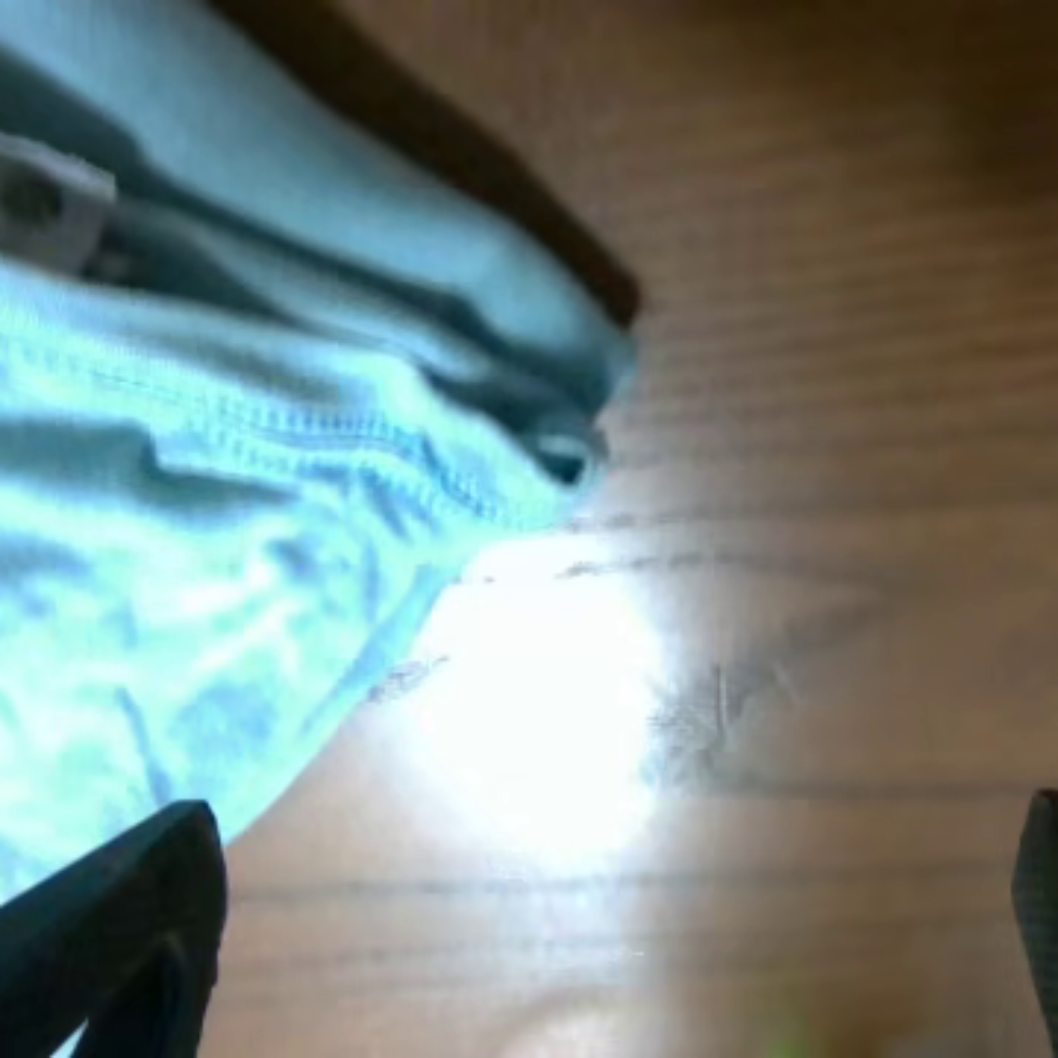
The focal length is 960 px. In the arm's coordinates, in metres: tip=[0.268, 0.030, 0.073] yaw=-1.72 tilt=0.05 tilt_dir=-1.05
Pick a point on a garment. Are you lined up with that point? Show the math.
Garment: at (86, 512)
Going straight down, the gripper lands at: (595, 532)
Error right in the picture ≈ -0.090 m
Error up in the picture ≈ 0.006 m
Picture right, in the arm's axes = (cos(yaw), sin(yaw)) = (cos(-1.72), sin(-1.72)) = (-0.149, -0.989)
Picture up, in the arm's axes = (-sin(yaw), cos(yaw)) = (0.989, -0.149)
Move = error right * picture right + error up * picture up = -0.090 * (-0.149, -0.989) + 0.006 * (0.989, -0.149) = (0.019, 0.088) m
Goal = tip + move = (0.268, 0.030) + (0.019, 0.088) = (0.287, 0.118) m
Distance to move = sqrt(0.019^2 + 0.088^2) = 0.090 m
Lined up (within 0.02 m)? 0.090 >= 0.02, so no
